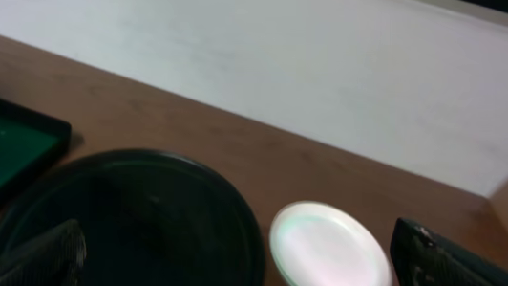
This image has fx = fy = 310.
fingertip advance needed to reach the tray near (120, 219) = 29.5 cm
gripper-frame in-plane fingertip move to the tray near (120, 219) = left: 17.0 cm and down: 24.2 cm
